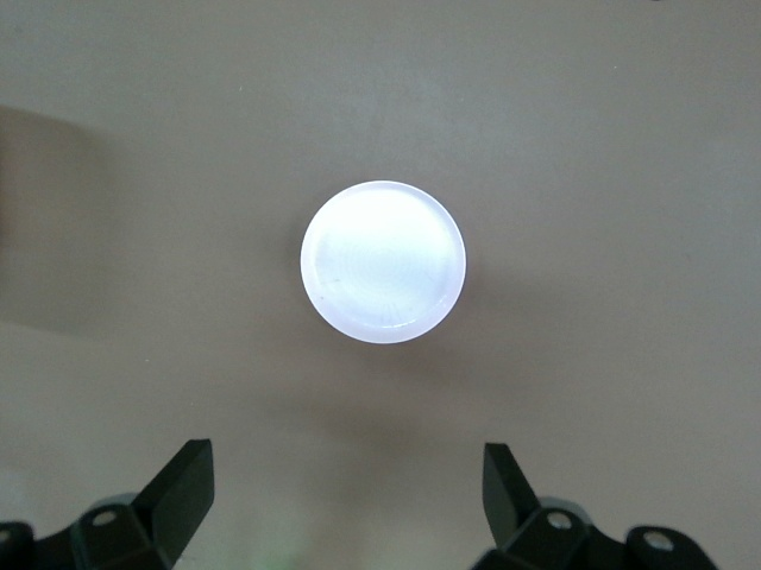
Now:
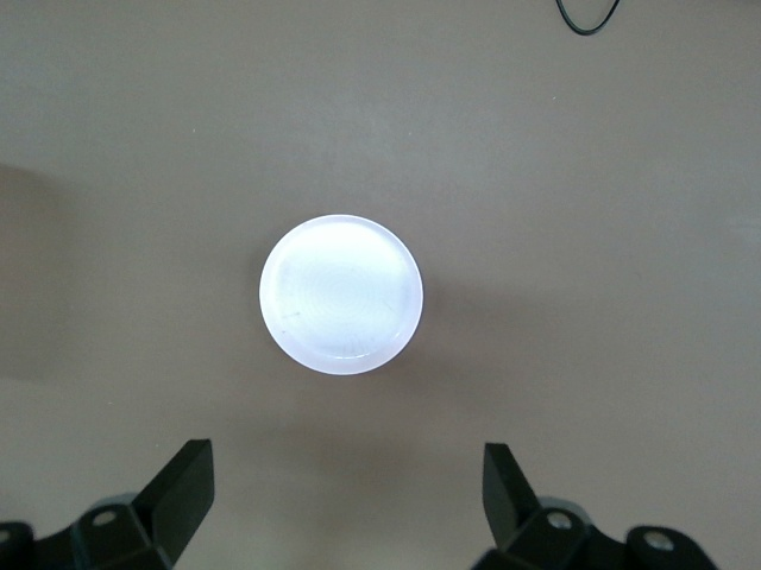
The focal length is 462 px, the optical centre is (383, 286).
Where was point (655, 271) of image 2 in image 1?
[707, 254]
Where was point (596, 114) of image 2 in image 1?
[658, 86]
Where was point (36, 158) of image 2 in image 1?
[81, 111]
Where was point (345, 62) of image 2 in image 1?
[399, 21]
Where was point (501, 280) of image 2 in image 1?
[545, 256]
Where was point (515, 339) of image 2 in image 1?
[555, 316]
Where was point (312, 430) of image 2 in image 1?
[344, 398]
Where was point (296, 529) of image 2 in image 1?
[323, 493]
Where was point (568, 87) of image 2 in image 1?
[632, 56]
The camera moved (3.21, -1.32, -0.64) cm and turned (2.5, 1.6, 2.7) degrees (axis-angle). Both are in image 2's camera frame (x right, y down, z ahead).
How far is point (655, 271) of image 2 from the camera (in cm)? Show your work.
Same point in image 1: (707, 254)
Lens distortion: small
Corrected for the turn = (707, 254) rotated by (-2.5, -1.6, -2.7) degrees = (686, 260)
Disparity in x = 686 - 655 = 31 px
Pixels from centre = 686 - 383 = 303 px
Depth = (focal length × move right - pixels from centre × move ahead) / disparity = (462 × 3.21 - 303 × (-0.64)) / 31 = (1483.02 - (-193.92)) / 31 = 1676.94 / 31 = 54.1 cm
